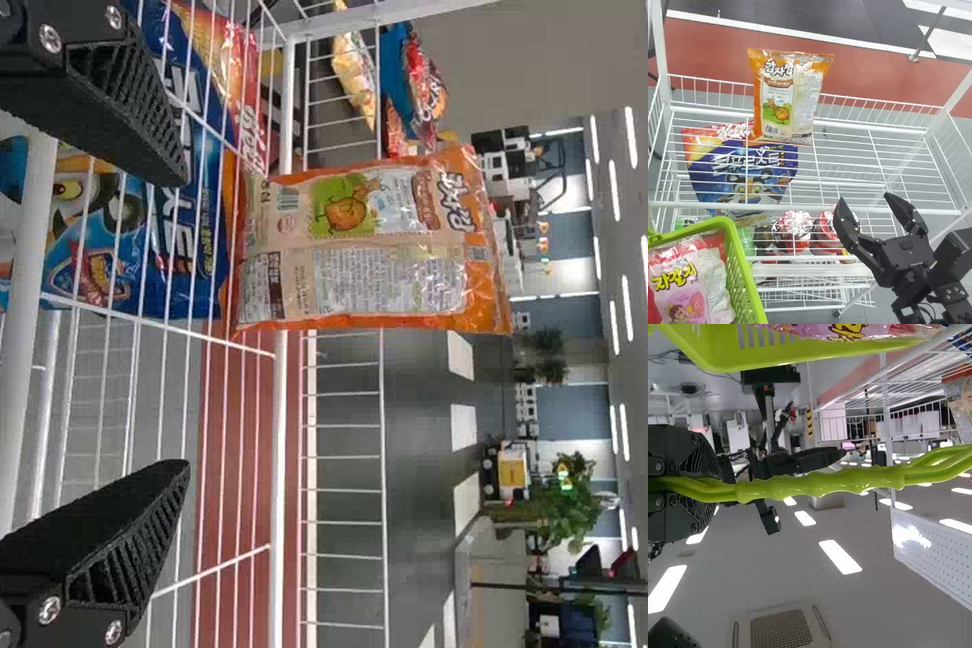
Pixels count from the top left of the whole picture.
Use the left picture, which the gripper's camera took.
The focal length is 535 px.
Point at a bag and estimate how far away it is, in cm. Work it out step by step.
Pixel: (375, 242)
Opposite edges: (241, 235), (494, 238)
Apparent span = sqrt((494 - 241)**2 + (238 - 235)**2) = 253 px
Physical span ~ 20.3 cm
Distance from the camera = focal length * physical span / apparent span = 535 * 20.3 / 253 = 42.9 cm
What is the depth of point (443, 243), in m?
0.42
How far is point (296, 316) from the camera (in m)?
0.41
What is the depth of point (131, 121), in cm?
12.0
